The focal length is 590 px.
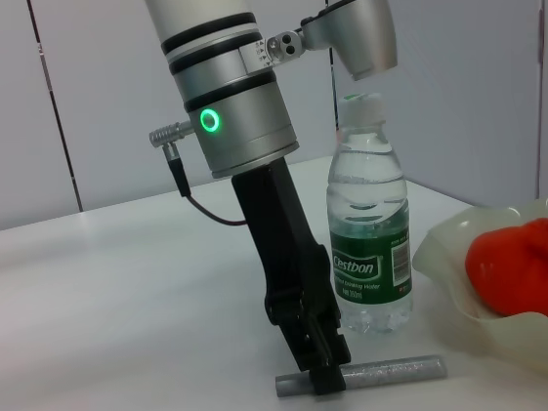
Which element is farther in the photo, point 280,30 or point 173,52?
point 280,30

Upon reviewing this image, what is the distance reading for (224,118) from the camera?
0.321 meters

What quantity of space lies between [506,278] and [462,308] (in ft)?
0.235

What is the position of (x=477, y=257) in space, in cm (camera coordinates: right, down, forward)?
(15.6, 4.0, 45.6)

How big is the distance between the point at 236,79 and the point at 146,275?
0.341 metres

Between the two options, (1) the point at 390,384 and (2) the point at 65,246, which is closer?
(1) the point at 390,384

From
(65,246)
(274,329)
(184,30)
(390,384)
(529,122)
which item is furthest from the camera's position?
(65,246)

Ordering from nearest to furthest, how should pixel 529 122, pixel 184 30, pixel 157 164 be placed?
1. pixel 184 30
2. pixel 529 122
3. pixel 157 164

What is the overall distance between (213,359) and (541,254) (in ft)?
0.828

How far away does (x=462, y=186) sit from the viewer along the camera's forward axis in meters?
0.690

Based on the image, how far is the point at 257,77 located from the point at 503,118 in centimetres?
37.2

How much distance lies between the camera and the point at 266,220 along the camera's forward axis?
0.343 meters

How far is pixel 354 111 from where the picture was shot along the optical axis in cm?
40.5

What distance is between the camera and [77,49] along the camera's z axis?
0.787m

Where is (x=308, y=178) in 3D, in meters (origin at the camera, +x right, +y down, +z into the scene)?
(0.050, -0.040, 0.859)

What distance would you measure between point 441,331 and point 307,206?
32.5cm

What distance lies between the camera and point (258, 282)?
22.17 inches

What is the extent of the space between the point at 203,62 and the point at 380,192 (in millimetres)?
166

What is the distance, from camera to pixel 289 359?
43.7 centimetres

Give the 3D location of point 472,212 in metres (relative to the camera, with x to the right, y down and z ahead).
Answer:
(0.172, 0.006, 0.512)

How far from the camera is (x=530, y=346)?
0.372 m

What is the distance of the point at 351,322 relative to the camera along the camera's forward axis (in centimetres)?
45.7

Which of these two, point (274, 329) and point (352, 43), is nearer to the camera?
point (352, 43)
